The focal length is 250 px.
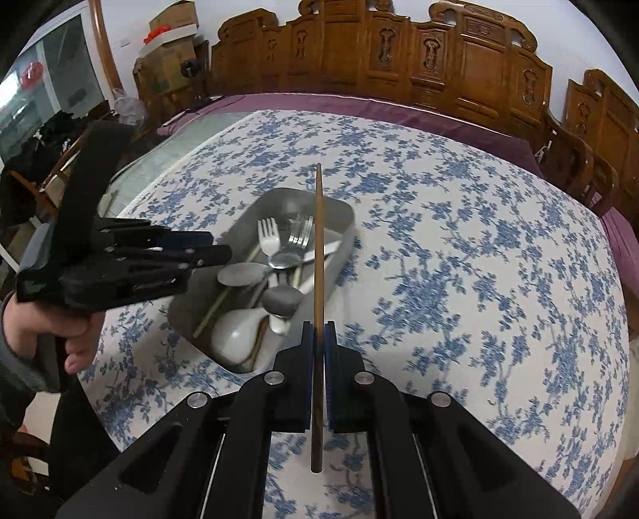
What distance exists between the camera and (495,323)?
221 millimetres

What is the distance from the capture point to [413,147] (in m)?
0.442

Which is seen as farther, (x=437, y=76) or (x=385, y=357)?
(x=437, y=76)

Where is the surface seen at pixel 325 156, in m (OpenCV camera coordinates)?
(0.013, -0.214, 0.433)

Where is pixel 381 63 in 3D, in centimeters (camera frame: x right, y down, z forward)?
(30.5, -100.1, 85.3)

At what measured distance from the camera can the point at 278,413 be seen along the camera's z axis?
67 mm

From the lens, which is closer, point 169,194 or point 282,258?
point 282,258

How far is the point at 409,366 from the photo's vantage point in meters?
0.211

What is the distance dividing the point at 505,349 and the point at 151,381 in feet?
1.312

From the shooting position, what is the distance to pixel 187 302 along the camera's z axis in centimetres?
23.0

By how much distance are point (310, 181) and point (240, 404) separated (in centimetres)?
37.5

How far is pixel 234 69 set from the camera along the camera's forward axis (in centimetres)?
120.6

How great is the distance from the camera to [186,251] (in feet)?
0.524

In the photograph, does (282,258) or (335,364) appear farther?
(282,258)

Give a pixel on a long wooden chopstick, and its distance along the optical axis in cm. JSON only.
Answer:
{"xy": [318, 248], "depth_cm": 15.3}

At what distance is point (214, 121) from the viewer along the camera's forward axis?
2.232 feet

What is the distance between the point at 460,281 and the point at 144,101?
2089 millimetres

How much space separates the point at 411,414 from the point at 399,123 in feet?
3.158

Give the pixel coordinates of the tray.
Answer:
[336,272]
